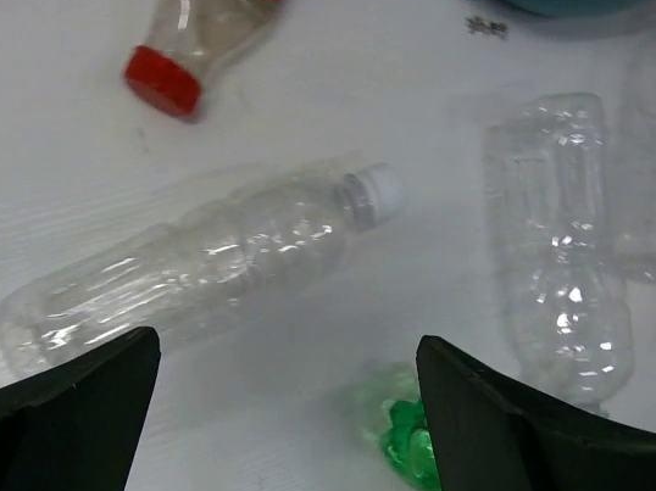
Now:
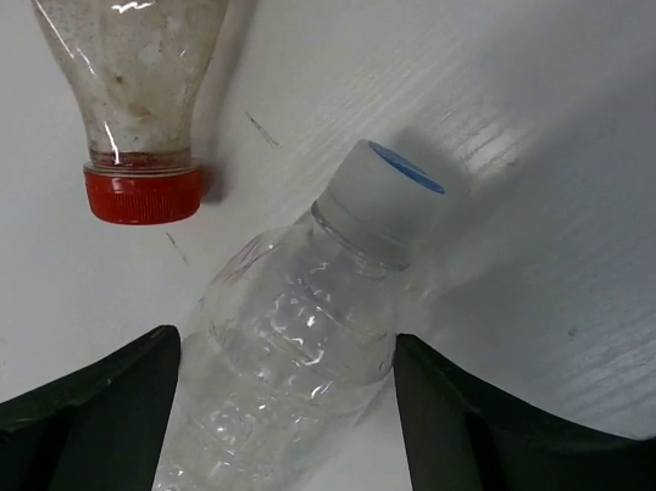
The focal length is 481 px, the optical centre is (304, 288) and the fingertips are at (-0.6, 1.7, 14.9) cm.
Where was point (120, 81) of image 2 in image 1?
[202, 17]
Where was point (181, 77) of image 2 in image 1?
[233, 36]
